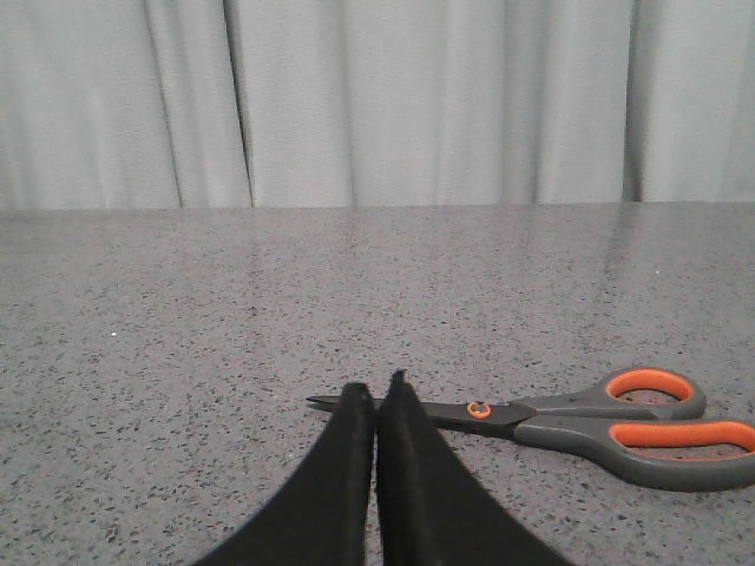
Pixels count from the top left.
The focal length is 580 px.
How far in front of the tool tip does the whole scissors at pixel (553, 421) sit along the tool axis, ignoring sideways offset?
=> Around 11.6 centimeters
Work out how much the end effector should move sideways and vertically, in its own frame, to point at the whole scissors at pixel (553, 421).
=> 7.9 centimeters to the right / 8.4 centimeters down
